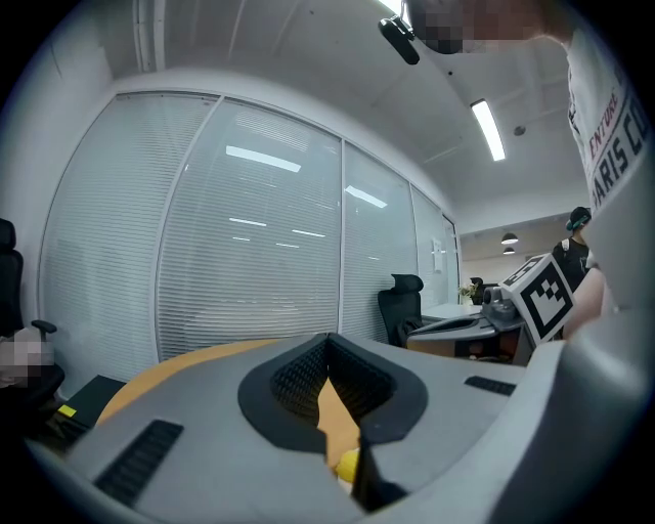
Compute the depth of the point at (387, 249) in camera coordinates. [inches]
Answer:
52.5
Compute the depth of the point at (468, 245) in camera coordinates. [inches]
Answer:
134.9
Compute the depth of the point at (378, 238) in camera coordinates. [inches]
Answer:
50.5
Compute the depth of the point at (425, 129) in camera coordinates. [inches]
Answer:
75.4
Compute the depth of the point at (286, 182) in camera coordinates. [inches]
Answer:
36.1
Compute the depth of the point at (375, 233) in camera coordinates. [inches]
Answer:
49.9
